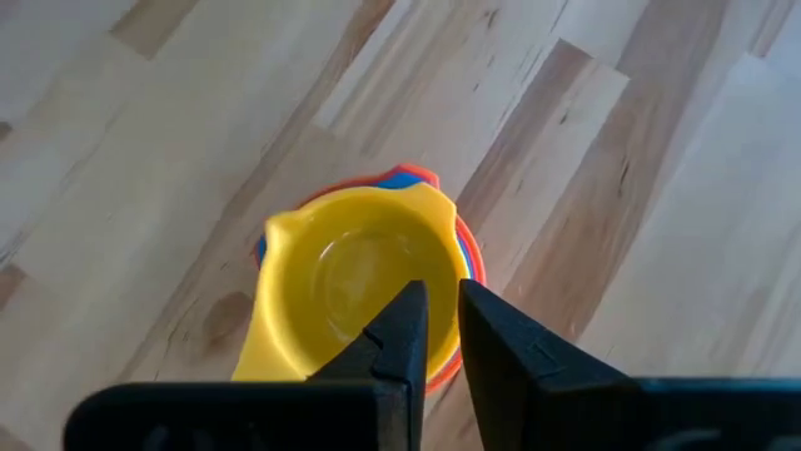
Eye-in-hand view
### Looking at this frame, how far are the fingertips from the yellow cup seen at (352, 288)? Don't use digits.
eight centimetres

